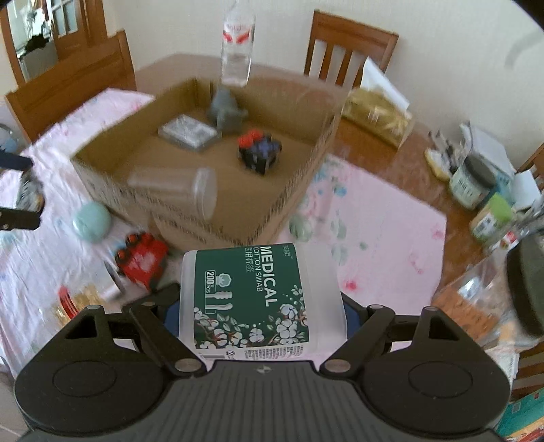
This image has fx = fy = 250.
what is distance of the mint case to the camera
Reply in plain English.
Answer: From the lens, the mint case is about 24.9 cm away.
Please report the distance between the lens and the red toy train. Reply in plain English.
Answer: The estimated depth of the red toy train from the camera is 22.6 cm.
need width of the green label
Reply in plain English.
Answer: The green label is roughly 4.9 cm across.
